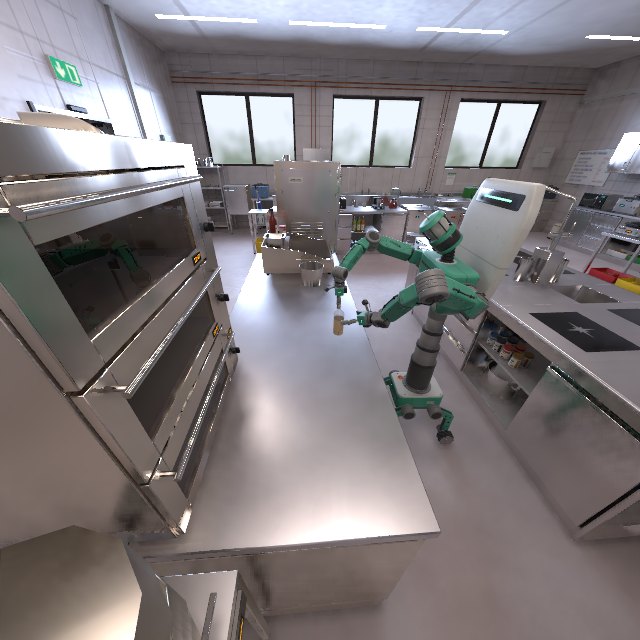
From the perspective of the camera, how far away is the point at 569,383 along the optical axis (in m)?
1.320

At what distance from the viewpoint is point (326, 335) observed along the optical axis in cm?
146.4

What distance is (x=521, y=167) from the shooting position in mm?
6955

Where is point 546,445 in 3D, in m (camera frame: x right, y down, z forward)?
(1.343, 0.744, 1.492)

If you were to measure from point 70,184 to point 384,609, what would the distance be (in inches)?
72.83

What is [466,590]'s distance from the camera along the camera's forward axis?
121.4cm

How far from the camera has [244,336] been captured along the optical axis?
4.748 feet

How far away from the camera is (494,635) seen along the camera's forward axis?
1100mm

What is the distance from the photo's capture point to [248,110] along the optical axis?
6014mm

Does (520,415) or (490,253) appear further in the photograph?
(520,415)

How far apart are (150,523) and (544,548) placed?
6.299 feet

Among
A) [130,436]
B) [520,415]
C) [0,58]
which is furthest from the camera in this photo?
[0,58]

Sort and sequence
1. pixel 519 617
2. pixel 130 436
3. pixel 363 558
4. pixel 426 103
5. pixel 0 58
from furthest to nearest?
pixel 426 103
pixel 0 58
pixel 519 617
pixel 363 558
pixel 130 436

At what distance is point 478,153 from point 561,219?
112.69 inches

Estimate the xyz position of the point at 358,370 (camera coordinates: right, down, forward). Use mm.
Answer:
(187, 246, 1225)

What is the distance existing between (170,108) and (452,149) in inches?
273.21

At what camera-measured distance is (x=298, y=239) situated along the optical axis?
8.445ft

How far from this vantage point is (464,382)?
90.56 inches

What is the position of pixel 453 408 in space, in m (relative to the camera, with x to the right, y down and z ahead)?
(1.116, 0.740, 2.102)

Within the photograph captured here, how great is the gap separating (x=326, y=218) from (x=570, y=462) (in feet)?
8.731

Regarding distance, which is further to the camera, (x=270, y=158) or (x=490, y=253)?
(x=270, y=158)

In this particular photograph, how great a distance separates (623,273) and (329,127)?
20.920ft

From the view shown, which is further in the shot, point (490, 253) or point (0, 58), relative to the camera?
point (0, 58)
